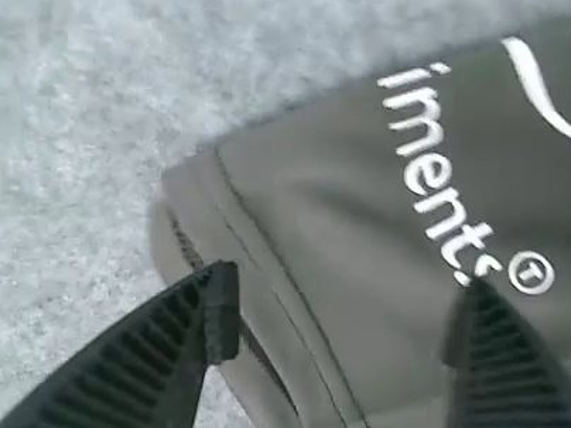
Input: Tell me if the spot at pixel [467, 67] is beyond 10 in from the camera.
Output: no
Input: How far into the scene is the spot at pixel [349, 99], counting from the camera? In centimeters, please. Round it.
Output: 18 cm
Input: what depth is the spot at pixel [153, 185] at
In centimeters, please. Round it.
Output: 20 cm
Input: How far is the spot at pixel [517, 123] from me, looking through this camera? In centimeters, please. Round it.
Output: 17 cm
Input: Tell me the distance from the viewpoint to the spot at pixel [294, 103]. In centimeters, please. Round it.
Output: 19 cm
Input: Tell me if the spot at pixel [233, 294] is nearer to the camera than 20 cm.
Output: yes
